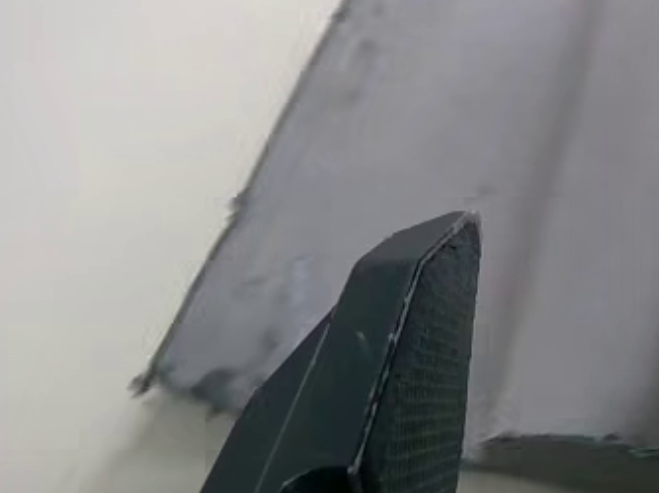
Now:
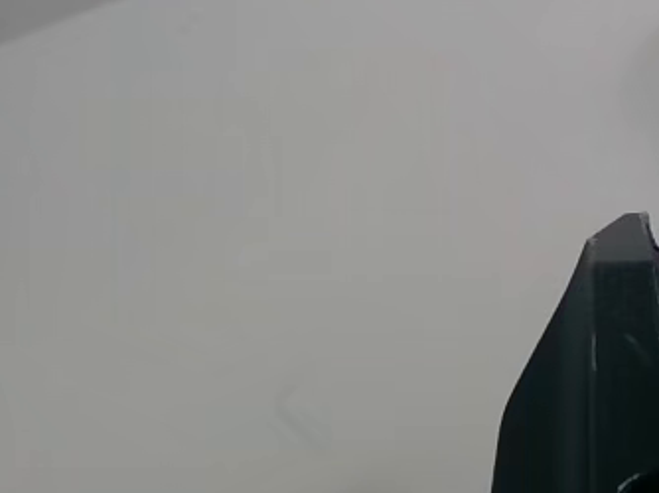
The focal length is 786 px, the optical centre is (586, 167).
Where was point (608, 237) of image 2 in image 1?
on the gripper
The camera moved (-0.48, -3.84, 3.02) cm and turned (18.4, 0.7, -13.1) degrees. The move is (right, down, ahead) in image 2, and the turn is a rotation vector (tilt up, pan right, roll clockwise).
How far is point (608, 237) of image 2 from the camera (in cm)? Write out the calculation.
In image 1: it moves with the camera, so can't triangulate
Depth by eye ≈ 8.7 cm
